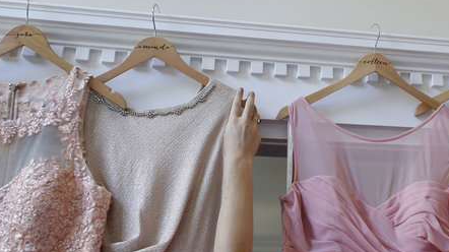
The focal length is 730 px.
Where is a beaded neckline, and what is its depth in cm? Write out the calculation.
Location: (158, 111)
Edge pixels: (94, 100), (207, 97)
Apparent size = sqrt((207 - 94)^2 + (100 - 97)^2) = 113 px
Physical size: about 24.8 cm
Depth = focal length * physical size / apparent size = 730 * 24.8 / 113 = 160.2 cm
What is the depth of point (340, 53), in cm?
178.8
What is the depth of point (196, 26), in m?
1.711
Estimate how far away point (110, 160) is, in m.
1.527
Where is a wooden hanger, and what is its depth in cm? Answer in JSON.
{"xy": [381, 70], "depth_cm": 175.2}
